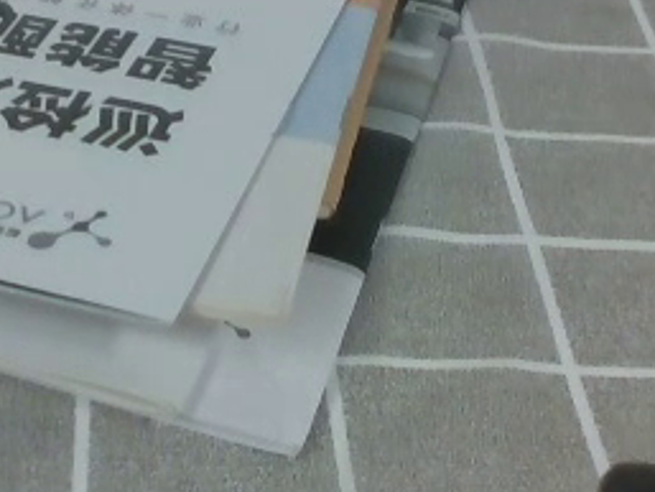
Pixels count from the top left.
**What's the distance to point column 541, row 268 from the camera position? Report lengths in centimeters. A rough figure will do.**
34

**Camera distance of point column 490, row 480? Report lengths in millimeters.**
293

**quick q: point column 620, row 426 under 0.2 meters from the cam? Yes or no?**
no

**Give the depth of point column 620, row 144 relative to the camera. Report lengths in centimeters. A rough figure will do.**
38

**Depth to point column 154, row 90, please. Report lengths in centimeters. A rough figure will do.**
35

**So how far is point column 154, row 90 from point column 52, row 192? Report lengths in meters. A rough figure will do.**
0.04

